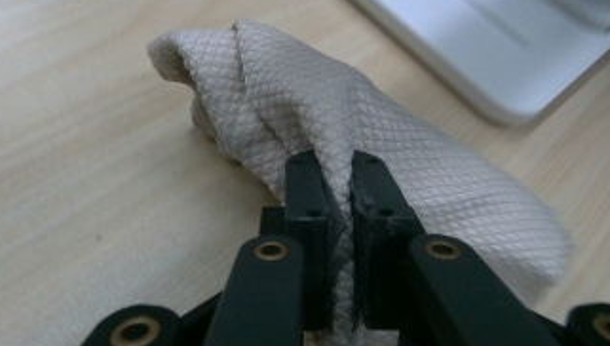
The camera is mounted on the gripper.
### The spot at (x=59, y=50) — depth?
about 15.0 centimetres

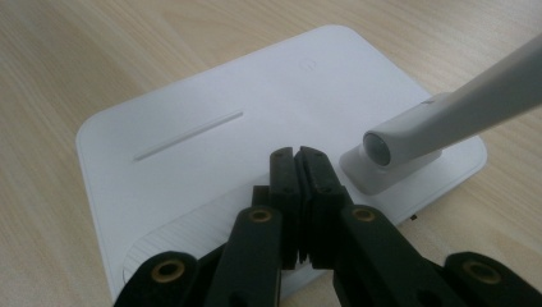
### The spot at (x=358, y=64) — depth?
about 16.0 centimetres

